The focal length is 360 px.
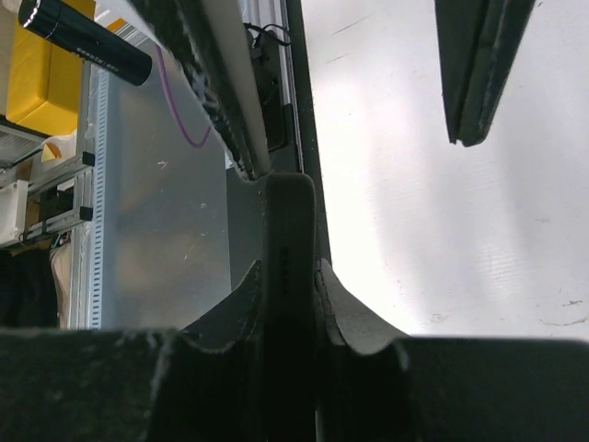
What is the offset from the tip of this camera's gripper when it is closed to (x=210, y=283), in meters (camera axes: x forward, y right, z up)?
(0.396, -0.129, -0.073)

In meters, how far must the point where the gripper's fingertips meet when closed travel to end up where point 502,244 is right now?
0.290

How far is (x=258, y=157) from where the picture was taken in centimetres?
10.2

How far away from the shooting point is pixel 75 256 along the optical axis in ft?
2.485

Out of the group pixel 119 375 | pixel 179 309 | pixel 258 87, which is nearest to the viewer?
pixel 119 375

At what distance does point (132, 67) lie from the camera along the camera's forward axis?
687 millimetres

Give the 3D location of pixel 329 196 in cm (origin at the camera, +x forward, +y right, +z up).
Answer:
(46.3, 4.3, 3.5)

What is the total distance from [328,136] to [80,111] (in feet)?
2.233

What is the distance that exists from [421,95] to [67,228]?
749 mm

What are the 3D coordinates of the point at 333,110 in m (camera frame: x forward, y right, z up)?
(0.479, 0.051, 0.152)

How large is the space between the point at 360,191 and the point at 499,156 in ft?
0.503

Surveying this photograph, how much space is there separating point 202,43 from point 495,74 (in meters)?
0.065

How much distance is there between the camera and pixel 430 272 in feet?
1.260

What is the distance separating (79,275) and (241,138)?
789 millimetres

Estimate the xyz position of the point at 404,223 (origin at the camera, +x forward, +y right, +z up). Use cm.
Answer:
(40.7, 12.3, 0.1)

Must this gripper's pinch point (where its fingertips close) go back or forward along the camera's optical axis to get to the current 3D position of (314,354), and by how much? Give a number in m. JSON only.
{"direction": "back", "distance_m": 0.067}

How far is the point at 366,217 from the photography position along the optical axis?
1.416 feet

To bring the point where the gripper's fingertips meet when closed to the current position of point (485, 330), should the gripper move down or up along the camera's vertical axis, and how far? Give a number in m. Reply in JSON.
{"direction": "down", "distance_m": 0.087}

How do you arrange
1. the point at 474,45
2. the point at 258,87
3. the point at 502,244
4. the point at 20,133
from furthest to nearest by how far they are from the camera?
1. the point at 20,133
2. the point at 258,87
3. the point at 502,244
4. the point at 474,45

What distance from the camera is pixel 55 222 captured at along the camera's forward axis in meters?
0.783

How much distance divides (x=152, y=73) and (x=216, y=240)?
0.402 meters

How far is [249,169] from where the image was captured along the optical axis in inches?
4.03

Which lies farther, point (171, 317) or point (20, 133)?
point (20, 133)

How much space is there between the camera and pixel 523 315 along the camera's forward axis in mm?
335

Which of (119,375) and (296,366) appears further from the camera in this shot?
(296,366)

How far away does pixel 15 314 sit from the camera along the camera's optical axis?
2.621 feet
